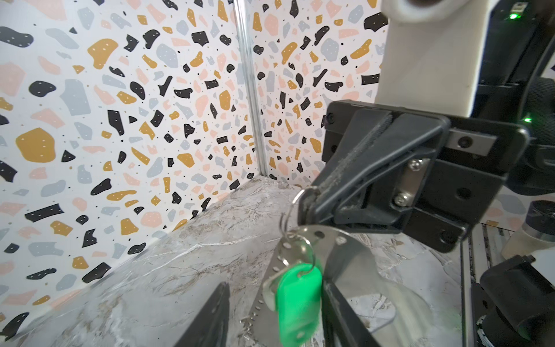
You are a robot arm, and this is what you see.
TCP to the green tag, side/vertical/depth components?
12 millimetres to the right / 13 millimetres up / 7 millimetres back
